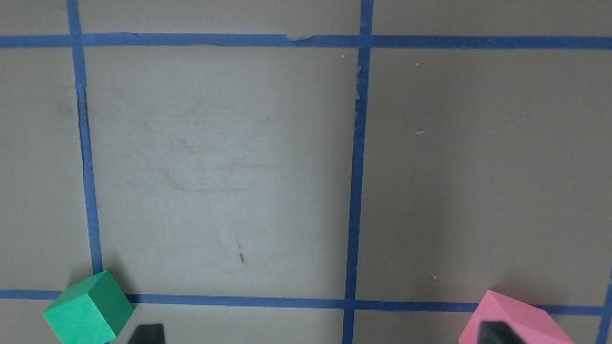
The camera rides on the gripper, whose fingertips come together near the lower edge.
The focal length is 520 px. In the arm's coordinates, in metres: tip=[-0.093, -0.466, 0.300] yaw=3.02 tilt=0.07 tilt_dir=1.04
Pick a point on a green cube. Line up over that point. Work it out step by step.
Green cube: at (87, 312)
Spot straight below the gripper: (314, 157)
Error right in the image ≈ -0.194 m
Error up in the image ≈ -0.123 m
Image right, in the arm's axes = (cos(yaw), sin(yaw)) = (cos(3.02), sin(3.02)) = (-0.993, 0.121)
Image up, in the arm's axes = (-sin(yaw), cos(yaw)) = (-0.121, -0.993)
Move = error right × image right + error up × image up = -0.194 × (-0.993, 0.121) + (-0.123) × (-0.121, -0.993) = (0.208, 0.099) m
Target = tip + move = (-0.093, -0.466) + (0.208, 0.099) = (0.115, -0.367) m
Length of the move = √(0.208² + 0.099²) = 0.230 m
Lined up to begin with (within 0.02 m)? 0.230 ≥ 0.02, so no
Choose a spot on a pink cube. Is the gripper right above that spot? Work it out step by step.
Pink cube: at (531, 326)
Spot straight below the gripper: (314, 157)
Error right in the image ≈ 0.181 m
Error up in the image ≈ -0.135 m
Image right, in the arm's axes = (cos(yaw), sin(yaw)) = (cos(3.02), sin(3.02)) = (-0.993, 0.121)
Image up, in the arm's axes = (-sin(yaw), cos(yaw)) = (-0.121, -0.993)
Move = error right × image right + error up × image up = 0.181 × (-0.993, 0.121) + (-0.135) × (-0.121, -0.993) = (-0.163, 0.156) m
Target = tip + move = (-0.093, -0.466) + (-0.163, 0.156) = (-0.256, -0.310) m
Length of the move = √((-0.163)² + 0.156²) = 0.226 m
Lined up (within 0.02 m)? 0.226 ≥ 0.02, so no
